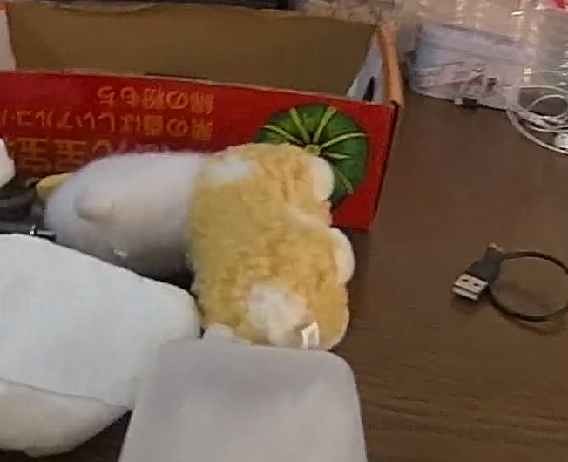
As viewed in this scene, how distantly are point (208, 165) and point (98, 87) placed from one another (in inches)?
3.57

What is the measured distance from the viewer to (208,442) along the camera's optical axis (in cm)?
15.5

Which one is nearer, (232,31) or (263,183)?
(263,183)

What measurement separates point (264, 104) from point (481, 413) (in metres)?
0.175

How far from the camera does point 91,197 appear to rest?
9.78 inches

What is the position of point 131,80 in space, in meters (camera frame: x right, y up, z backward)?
(-0.074, 0.076, -0.310)

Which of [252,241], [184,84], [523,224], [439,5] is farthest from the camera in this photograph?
[439,5]

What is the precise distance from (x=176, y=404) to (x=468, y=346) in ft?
0.485

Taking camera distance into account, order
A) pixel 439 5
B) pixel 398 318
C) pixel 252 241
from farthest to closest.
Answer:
pixel 439 5, pixel 398 318, pixel 252 241

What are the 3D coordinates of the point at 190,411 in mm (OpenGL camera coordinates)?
(-25, -47, -165)

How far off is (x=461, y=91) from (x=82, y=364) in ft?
1.613

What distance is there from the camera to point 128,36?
0.529m

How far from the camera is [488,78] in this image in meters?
0.589

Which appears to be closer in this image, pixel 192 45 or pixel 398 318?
pixel 398 318

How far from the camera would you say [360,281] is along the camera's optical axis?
0.996 ft

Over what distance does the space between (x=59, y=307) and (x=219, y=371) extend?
0.068 metres

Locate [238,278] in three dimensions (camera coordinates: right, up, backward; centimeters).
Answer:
(-1.5, -1.6, -21.8)

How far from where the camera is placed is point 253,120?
1.039 feet

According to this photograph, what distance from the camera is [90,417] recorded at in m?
0.190

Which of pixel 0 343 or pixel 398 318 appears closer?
pixel 0 343

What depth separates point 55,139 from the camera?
33.1cm

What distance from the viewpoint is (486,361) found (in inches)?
10.29

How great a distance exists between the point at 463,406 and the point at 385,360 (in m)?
0.037
